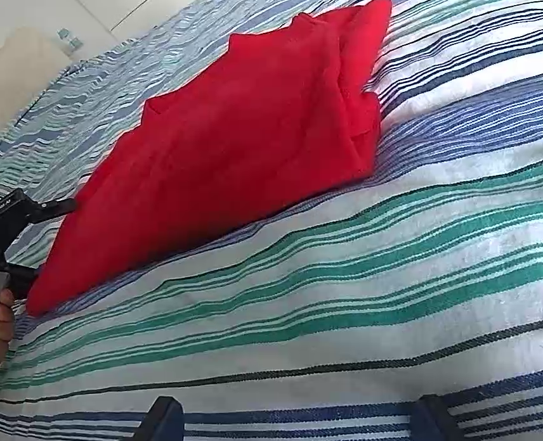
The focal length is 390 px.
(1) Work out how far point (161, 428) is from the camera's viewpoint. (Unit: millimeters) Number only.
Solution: 89
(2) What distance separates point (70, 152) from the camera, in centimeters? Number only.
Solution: 64.2
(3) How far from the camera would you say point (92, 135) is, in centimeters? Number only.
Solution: 59.2
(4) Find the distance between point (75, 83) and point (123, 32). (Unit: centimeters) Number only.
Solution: 120.2
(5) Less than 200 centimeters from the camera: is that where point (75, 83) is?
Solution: yep
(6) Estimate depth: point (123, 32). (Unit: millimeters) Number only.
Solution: 2131
